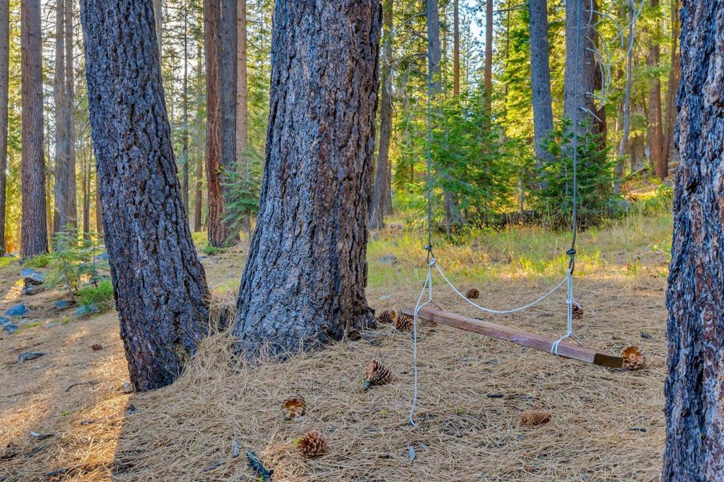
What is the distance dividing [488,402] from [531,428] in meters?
0.28

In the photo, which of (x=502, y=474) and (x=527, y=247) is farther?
(x=527, y=247)

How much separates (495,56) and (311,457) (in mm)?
19113

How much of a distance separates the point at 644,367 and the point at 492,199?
15.0 ft

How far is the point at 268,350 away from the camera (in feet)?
9.83

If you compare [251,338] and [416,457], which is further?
[251,338]

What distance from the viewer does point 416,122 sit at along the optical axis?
857 centimetres

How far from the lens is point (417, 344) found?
3.19m

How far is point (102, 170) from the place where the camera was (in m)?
2.98

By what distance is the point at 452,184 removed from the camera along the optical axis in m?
6.63

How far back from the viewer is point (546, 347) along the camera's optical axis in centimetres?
244

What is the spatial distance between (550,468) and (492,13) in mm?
12640

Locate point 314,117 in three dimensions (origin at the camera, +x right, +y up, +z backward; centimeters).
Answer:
(-26, 68, -290)

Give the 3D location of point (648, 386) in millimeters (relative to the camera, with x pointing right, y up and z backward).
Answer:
(1326, -671, -2553)

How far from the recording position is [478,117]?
6871 mm

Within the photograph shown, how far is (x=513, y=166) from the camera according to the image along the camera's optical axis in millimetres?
7217

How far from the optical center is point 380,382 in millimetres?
2611

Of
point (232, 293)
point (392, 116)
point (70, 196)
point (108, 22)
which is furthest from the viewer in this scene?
point (70, 196)

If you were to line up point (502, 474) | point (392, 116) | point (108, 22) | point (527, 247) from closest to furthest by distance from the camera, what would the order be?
point (502, 474) → point (108, 22) → point (527, 247) → point (392, 116)

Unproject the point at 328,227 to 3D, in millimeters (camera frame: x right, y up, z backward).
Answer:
(-192, 78, -2979)

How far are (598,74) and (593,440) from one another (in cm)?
798

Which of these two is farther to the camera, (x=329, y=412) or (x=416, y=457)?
(x=329, y=412)

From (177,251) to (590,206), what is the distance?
5947 millimetres
